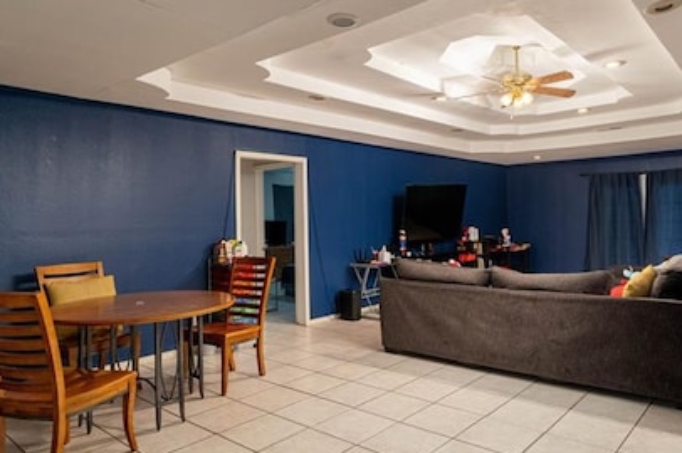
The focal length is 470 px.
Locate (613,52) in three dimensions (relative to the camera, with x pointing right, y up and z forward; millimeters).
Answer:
(2347, 1492, 3776)

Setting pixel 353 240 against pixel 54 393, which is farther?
pixel 353 240

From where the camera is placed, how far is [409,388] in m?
3.55

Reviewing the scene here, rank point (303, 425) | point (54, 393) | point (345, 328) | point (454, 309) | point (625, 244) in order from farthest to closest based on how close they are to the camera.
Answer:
point (625, 244) → point (345, 328) → point (454, 309) → point (303, 425) → point (54, 393)

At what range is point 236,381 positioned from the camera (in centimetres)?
391

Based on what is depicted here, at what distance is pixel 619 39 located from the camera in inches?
137

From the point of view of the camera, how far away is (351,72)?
443 centimetres

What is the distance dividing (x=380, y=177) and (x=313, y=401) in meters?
3.98

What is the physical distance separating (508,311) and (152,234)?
131 inches

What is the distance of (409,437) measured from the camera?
109 inches

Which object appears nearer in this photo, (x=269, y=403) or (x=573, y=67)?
(x=269, y=403)

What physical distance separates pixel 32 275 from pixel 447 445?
343cm

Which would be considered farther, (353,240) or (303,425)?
(353,240)

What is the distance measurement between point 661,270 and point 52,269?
4.56 meters

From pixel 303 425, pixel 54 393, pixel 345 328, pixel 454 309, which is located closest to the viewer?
pixel 54 393

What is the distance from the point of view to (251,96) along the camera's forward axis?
484 centimetres

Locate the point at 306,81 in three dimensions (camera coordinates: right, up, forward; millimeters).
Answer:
(-313, 1423, 4625)

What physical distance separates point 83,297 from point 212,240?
4.96 ft

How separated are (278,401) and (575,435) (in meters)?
1.95

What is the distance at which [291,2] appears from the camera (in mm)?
2252

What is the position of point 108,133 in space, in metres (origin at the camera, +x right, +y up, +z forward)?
(-2.04, 0.84, 4.43)

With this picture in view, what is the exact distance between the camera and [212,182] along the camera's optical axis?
5.12 metres

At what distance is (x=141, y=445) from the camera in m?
2.91
